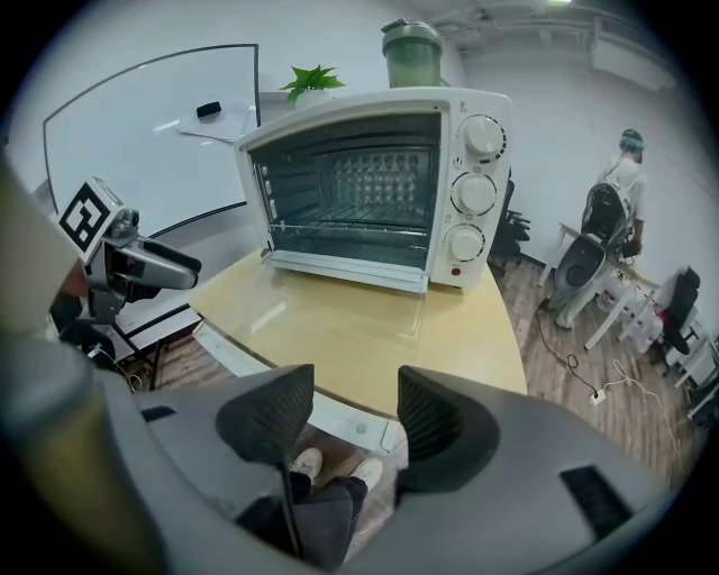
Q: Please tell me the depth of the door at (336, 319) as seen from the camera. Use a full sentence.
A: From the viewpoint of this photo, the door at (336, 319) is 23.0 centimetres away.
